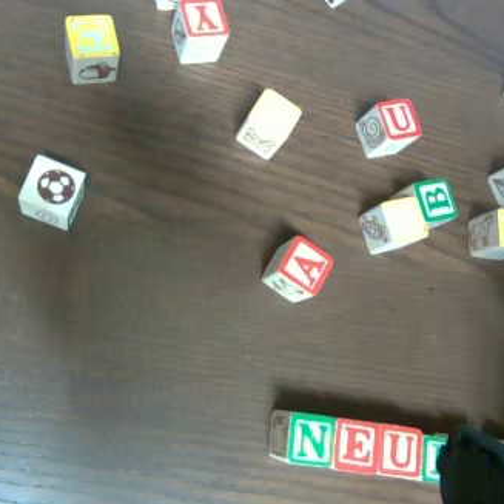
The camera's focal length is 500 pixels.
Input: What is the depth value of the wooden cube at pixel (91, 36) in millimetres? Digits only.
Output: 315
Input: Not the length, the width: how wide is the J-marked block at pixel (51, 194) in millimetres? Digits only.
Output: 32
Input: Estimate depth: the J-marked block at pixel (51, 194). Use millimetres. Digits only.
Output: 288
